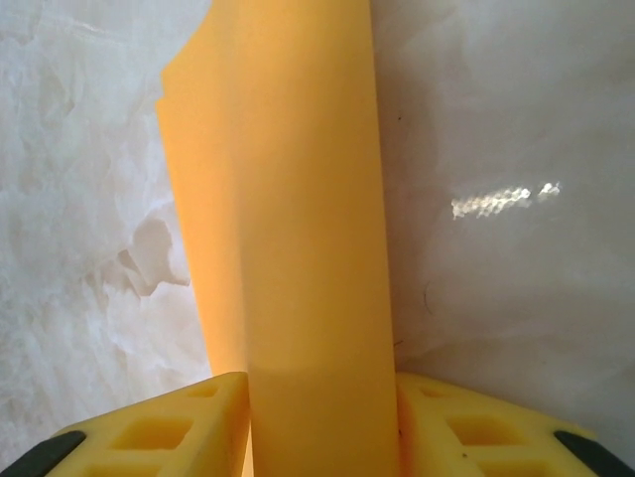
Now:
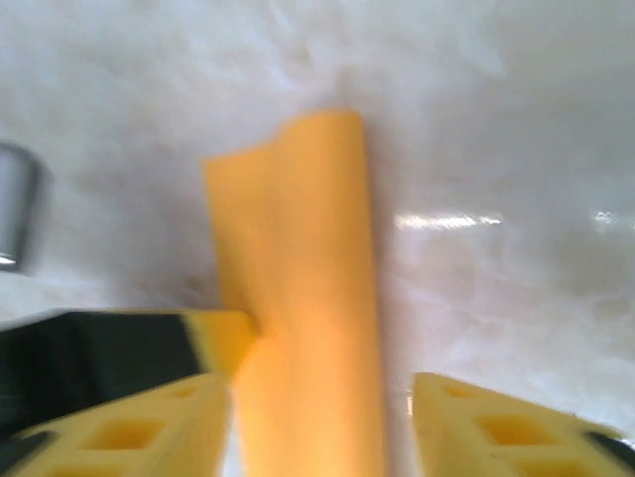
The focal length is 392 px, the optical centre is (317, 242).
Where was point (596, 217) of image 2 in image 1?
out of view
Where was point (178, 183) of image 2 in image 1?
[95, 143]
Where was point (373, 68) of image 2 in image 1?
out of view
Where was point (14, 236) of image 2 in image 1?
moved
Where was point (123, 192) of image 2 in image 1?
[57, 176]
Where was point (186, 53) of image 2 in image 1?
out of view
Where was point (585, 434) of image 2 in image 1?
on the gripper
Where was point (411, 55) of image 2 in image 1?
out of view
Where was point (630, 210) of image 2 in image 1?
out of view
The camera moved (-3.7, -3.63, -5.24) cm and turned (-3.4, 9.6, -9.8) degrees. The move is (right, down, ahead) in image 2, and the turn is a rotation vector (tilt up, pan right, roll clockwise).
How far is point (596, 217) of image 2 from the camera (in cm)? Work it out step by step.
Same point in image 1: out of view, so can't triangulate
Estimated depth ≈ 11.4 cm
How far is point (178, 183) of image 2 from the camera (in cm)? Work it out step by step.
Same point in image 1: (95, 143)
Lens distortion: small
Without the rotation = (95, 143) rotated by (3.4, -9.6, 9.8) degrees = (19, 57)
Parallax in x = 19 − 178 = -159 px
Pixels from centre = 19 − 317 = -298 px
Depth = (focal length × move right − pixels from centre × move ahead) ÷ parallax = (392 × (-3.7) − (-298) × (-5.24)) ÷ (-159) = (-1450.4 − 1561.52) ÷ (-159) = -3011.92 ÷ (-159) = 18.9 cm
